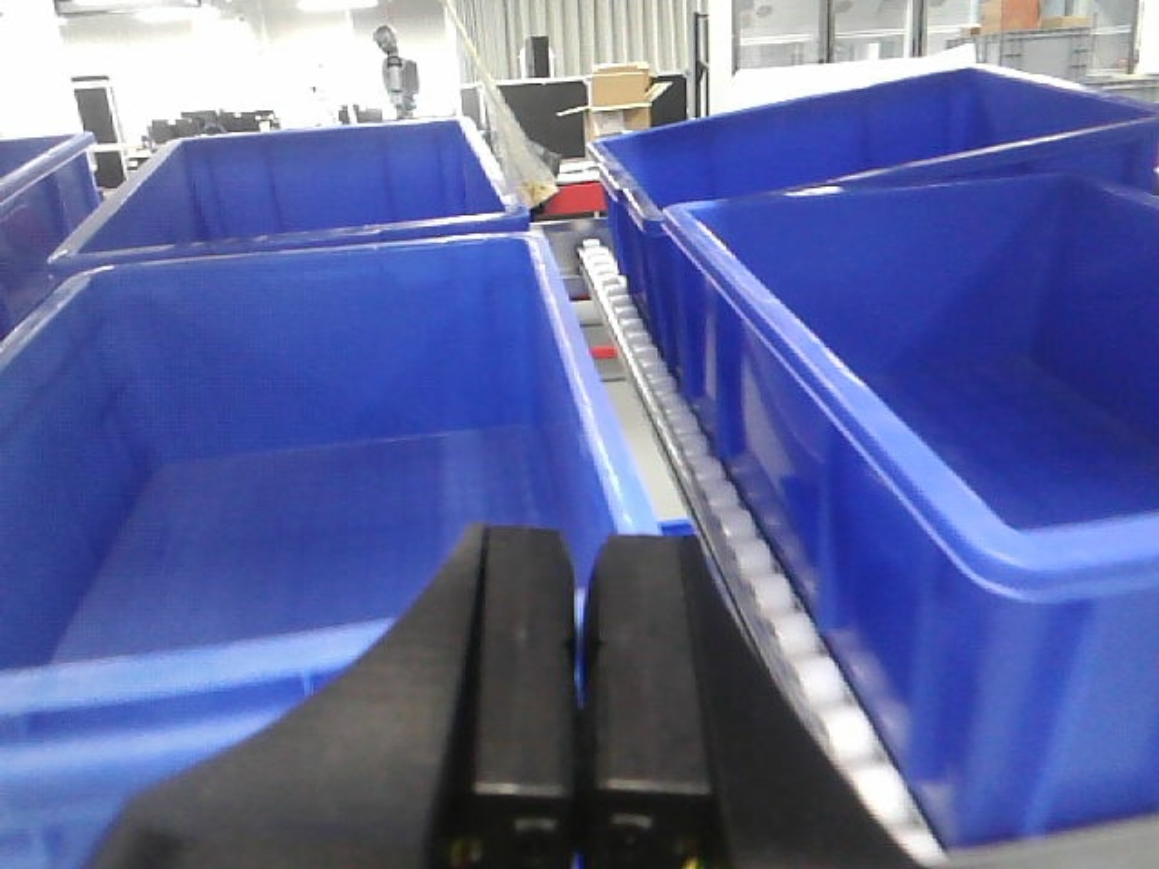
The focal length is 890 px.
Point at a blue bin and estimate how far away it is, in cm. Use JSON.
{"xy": [408, 180], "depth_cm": 110.2}
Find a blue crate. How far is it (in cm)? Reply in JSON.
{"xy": [49, 194], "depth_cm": 94.1}
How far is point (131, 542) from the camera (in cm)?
59.9
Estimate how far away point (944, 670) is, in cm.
35.0
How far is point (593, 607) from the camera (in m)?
0.100
